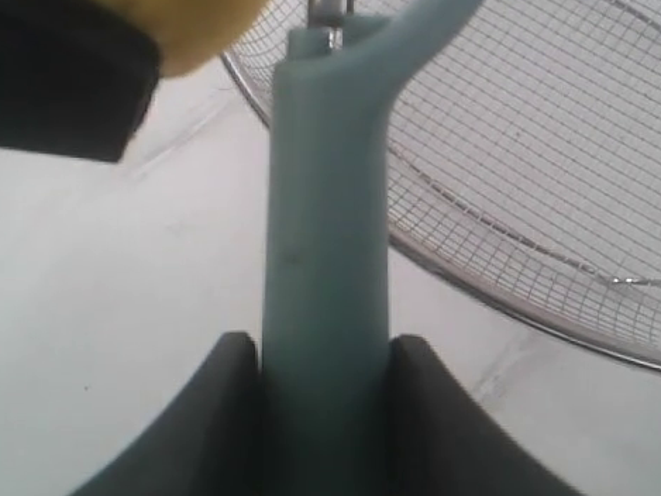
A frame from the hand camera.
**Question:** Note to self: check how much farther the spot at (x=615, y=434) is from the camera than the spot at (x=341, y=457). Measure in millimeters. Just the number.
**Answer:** 182

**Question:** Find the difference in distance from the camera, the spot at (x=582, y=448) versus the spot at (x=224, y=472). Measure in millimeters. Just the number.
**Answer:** 197

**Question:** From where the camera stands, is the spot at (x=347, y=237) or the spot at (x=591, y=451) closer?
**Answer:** spot at (x=347, y=237)

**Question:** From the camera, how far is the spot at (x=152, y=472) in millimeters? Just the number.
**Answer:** 78

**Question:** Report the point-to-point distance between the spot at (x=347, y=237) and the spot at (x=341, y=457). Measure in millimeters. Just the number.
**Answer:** 31

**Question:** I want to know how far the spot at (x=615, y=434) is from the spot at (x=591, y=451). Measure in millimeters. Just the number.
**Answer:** 12

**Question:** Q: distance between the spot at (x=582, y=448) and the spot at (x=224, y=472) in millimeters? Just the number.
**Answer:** 233

